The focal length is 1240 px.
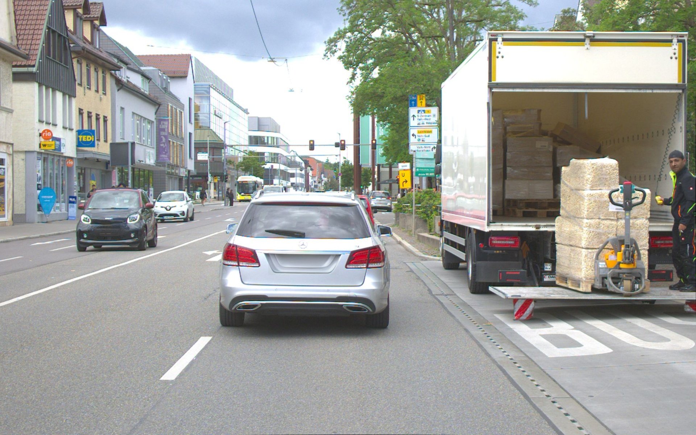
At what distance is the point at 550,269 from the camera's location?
1632 centimetres

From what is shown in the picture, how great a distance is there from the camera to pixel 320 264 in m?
12.3

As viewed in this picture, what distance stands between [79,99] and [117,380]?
54.2 metres

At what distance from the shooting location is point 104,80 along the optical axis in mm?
69303

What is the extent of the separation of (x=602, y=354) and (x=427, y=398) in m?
2.87

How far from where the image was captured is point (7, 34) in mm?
49202

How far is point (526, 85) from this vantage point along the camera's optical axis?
15.7 meters

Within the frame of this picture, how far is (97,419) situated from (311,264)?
169 inches

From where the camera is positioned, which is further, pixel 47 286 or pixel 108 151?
pixel 108 151

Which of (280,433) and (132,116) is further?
(132,116)

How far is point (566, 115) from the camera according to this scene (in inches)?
903

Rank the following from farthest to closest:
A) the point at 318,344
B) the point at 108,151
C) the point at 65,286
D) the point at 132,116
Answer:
the point at 132,116 > the point at 108,151 > the point at 65,286 > the point at 318,344

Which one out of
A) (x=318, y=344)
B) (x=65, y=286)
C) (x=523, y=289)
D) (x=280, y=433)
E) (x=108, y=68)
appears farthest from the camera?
(x=108, y=68)

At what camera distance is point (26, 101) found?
55.4 meters

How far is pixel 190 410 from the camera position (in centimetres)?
862

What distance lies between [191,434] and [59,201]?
50.4 metres

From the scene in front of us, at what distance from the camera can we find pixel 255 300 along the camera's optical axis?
12207mm

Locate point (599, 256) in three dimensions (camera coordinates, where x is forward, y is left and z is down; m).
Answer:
(14.42, -2.95, 0.50)

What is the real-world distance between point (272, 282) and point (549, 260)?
540 cm

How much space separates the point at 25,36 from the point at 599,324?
41566 millimetres

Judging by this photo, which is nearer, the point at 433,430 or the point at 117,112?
the point at 433,430

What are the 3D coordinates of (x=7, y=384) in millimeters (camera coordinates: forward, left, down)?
(9513, 2590, 1301)

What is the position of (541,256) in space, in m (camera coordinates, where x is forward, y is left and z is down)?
(16.99, -2.68, 0.59)
